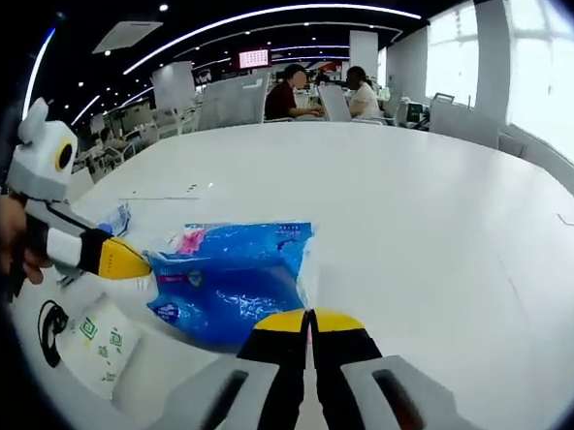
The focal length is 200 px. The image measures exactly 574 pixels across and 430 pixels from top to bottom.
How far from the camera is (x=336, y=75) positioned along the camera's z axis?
14.993ft

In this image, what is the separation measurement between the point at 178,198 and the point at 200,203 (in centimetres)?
6.8

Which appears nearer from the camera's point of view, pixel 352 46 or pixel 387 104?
pixel 387 104

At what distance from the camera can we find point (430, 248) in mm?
199

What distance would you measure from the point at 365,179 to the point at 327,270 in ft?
0.702

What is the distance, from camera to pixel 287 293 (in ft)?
0.420

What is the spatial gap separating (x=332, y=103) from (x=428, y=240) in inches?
60.06

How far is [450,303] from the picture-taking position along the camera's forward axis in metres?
0.139

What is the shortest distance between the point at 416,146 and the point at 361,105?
1.605 metres

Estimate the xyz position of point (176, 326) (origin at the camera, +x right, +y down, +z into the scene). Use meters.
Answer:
(-0.085, 0.083, 0.122)

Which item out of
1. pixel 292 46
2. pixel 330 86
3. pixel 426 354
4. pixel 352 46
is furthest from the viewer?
pixel 292 46

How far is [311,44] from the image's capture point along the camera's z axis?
4.271m

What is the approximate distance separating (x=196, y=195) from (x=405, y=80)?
4.714 metres

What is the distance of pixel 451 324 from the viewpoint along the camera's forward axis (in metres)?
0.122

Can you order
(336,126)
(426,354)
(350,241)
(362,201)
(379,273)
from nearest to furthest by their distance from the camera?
(426,354), (379,273), (350,241), (362,201), (336,126)

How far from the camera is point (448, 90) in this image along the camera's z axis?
2.001 m

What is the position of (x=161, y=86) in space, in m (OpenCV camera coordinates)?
(-3.287, -3.254, 3.740)

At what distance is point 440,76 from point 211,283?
3961mm

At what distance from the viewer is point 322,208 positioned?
0.922 ft

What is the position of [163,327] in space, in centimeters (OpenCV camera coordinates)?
(-12.2, 10.7, 15.0)

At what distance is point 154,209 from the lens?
0.329 meters

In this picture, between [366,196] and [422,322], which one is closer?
[422,322]

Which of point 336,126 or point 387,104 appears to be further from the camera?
point 387,104
